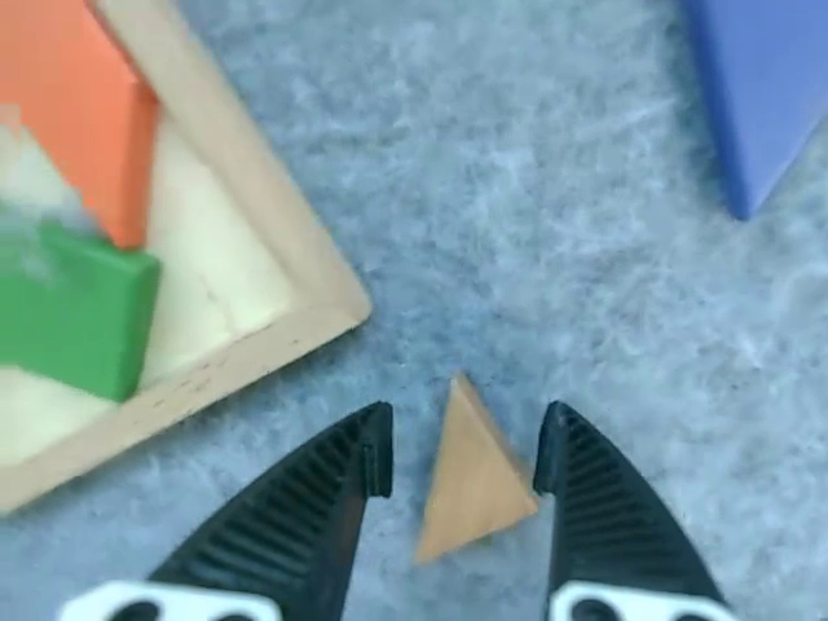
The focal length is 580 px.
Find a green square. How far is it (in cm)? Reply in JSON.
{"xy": [73, 312], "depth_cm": 12.3}
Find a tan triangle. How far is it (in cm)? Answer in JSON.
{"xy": [471, 479], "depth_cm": 12.7}
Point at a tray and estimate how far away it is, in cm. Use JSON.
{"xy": [281, 227], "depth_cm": 11.4}
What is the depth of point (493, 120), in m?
0.111
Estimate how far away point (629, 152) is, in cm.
11.1
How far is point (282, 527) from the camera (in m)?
0.088
